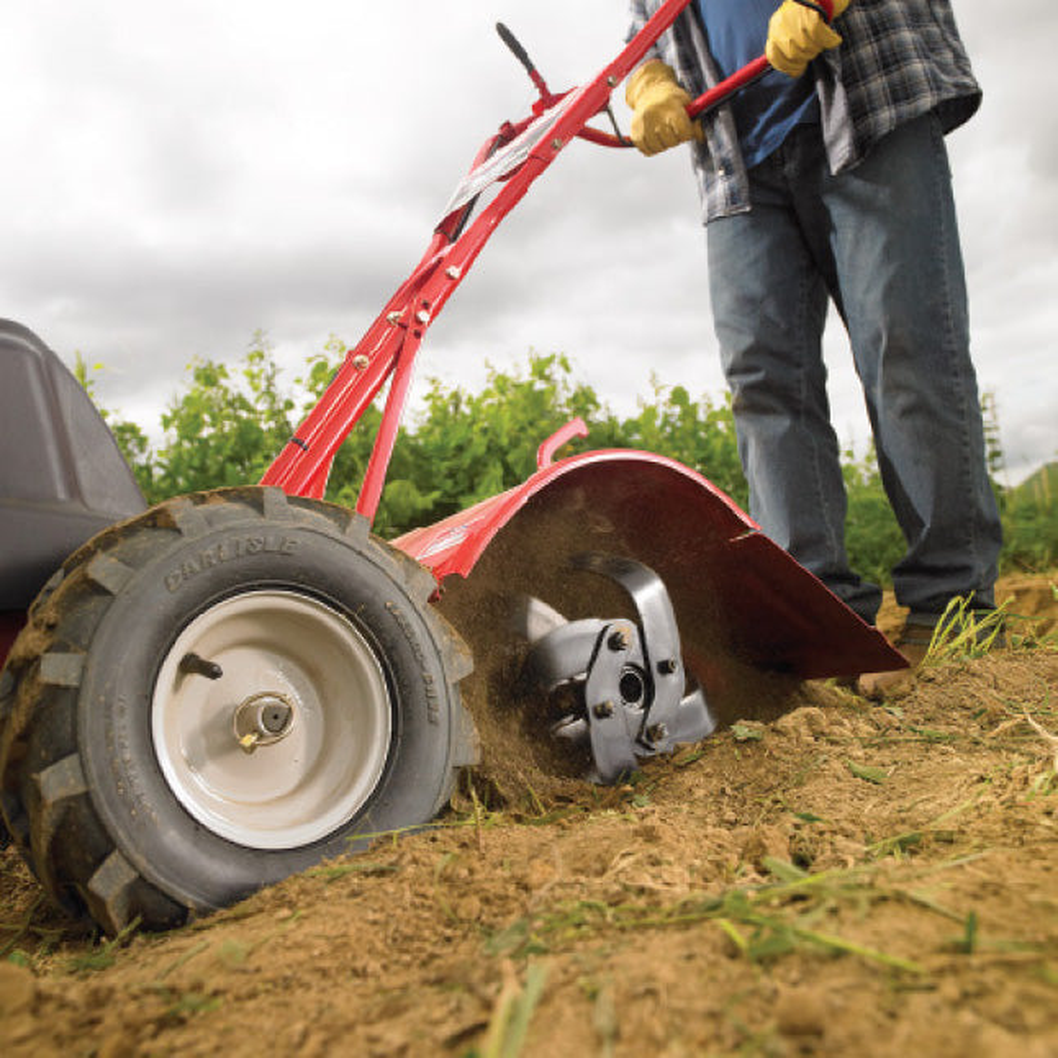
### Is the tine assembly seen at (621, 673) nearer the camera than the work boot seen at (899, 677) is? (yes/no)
Yes

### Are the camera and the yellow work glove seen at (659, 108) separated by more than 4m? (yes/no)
No

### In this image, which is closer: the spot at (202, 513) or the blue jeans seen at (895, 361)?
The spot at (202, 513)

